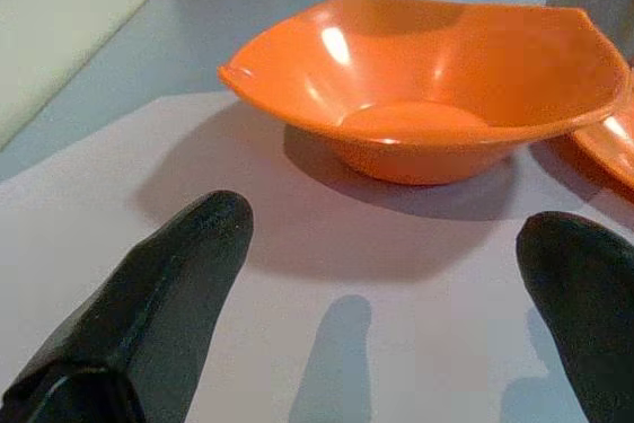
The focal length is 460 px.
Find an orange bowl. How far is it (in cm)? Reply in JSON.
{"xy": [422, 90], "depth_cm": 28.5}
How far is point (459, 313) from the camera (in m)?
0.155
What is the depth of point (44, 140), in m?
0.269
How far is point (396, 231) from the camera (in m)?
0.190
